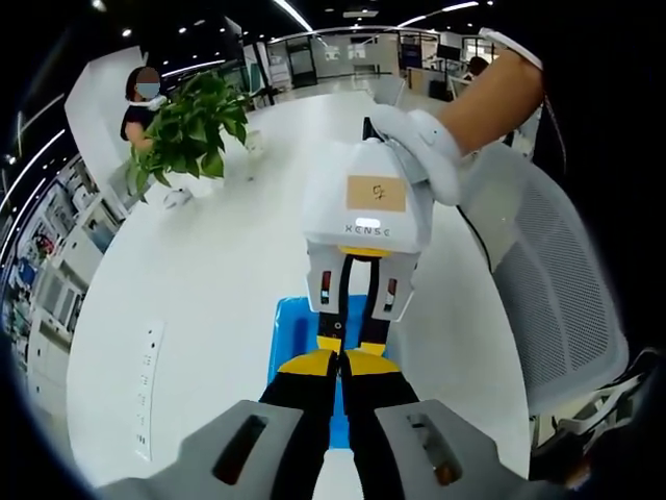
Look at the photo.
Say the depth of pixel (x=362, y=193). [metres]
Roughly 0.091 metres from the viewpoint.

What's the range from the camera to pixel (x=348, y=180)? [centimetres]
9.3 centimetres or so.

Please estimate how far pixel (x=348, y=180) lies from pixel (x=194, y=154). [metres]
Estimated: 0.509 metres.

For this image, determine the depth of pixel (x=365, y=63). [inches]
161.0 inches, roughly.

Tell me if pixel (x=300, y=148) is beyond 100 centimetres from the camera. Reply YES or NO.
NO

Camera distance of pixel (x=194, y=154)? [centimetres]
The camera is 40.5 centimetres from pixel (x=194, y=154).

